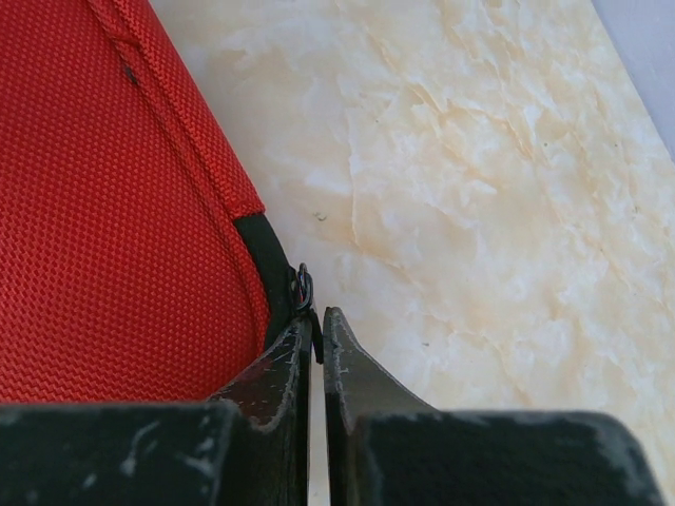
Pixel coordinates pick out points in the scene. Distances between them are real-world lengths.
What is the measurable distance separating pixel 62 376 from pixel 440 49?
0.256m

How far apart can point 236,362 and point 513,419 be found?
12.4cm

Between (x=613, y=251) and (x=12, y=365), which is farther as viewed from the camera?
(x=613, y=251)

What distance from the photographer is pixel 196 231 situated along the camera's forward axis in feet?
0.483

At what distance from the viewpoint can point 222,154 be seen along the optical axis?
0.143 meters

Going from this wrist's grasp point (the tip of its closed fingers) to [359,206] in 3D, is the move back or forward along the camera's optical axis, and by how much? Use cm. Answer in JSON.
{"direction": "forward", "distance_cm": 9.1}

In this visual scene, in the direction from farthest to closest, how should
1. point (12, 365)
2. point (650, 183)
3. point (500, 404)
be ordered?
1. point (650, 183)
2. point (500, 404)
3. point (12, 365)

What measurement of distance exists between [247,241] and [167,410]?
4.36 inches

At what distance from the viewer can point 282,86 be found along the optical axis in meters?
0.235

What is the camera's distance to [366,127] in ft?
0.814

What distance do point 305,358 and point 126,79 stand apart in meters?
0.112

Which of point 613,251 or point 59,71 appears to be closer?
point 59,71

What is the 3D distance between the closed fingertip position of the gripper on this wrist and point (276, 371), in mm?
57

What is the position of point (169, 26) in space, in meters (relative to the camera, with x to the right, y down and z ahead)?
(-0.082, -0.111, 0.221)

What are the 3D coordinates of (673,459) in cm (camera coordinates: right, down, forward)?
(21.1, 13.0, 28.4)

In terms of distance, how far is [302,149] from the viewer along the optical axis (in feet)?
0.767

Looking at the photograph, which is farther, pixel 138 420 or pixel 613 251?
pixel 613 251

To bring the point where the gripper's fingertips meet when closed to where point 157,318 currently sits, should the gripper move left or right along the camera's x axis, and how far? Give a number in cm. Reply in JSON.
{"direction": "left", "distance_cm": 5.2}

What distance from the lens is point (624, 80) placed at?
12.79 inches

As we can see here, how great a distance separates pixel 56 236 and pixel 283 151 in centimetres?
11.8

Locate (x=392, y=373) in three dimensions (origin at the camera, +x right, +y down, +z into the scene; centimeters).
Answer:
(2.8, 6.1, 23.1)

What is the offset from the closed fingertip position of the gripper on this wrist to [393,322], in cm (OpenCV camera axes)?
(3.5, 1.4, 8.7)

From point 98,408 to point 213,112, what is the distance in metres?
0.208

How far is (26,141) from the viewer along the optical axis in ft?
0.459

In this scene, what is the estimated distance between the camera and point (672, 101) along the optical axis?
317mm

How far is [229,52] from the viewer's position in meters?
0.229

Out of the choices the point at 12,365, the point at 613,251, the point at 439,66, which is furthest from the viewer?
the point at 613,251
